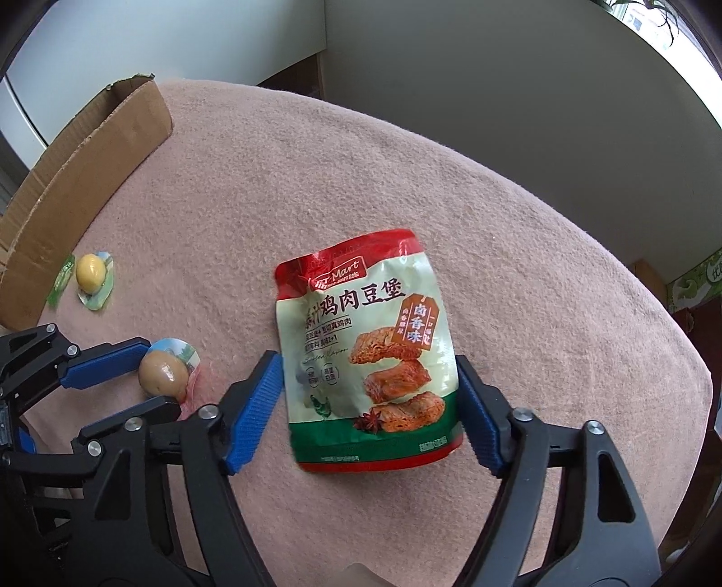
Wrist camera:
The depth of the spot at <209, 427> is 2.6 in.
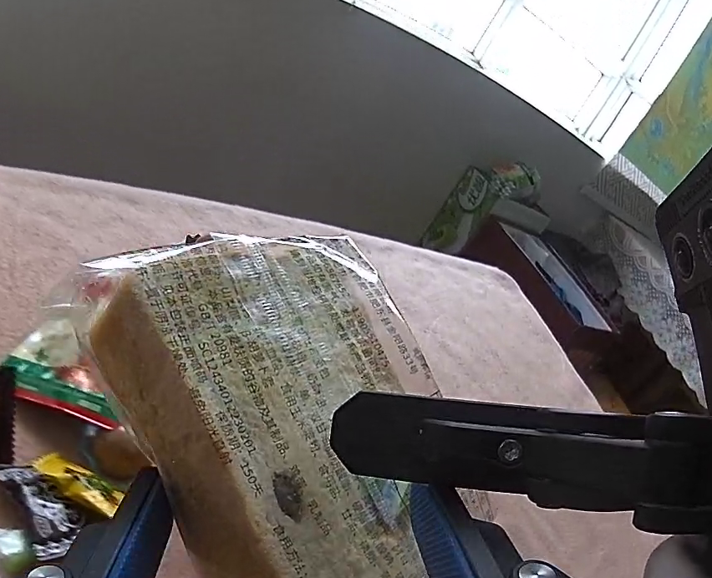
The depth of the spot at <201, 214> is 15.3 in.
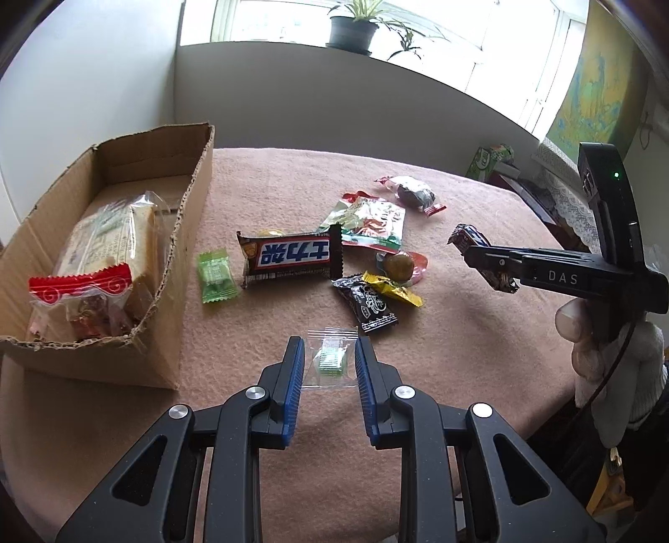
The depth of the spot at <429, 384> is 5.8 in.
